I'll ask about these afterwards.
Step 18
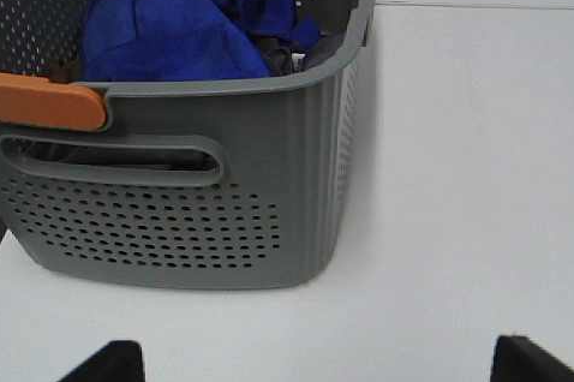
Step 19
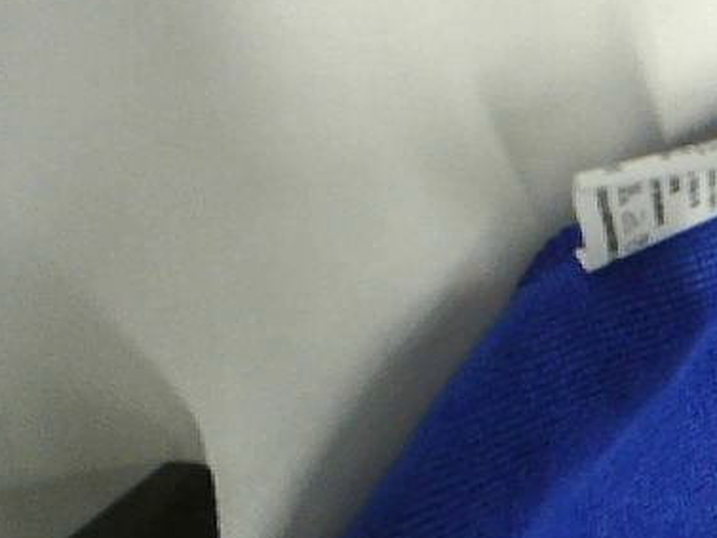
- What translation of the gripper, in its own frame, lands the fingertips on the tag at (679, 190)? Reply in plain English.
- 1.1 inches right, 1.6 inches up and 0.6 inches forward from the fingertips.
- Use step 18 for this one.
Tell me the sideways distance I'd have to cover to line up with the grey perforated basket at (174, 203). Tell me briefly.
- For the grey perforated basket at (174, 203): 3.1 inches left.
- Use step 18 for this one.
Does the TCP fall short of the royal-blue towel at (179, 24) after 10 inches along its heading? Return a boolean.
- true
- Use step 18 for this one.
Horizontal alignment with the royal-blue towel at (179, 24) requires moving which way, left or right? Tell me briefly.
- For the royal-blue towel at (179, 24), it's left.
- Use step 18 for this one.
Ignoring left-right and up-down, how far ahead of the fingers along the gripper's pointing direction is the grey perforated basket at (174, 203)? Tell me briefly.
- Around 8.9 inches forward.
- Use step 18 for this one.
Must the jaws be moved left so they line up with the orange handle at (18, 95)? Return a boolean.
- true
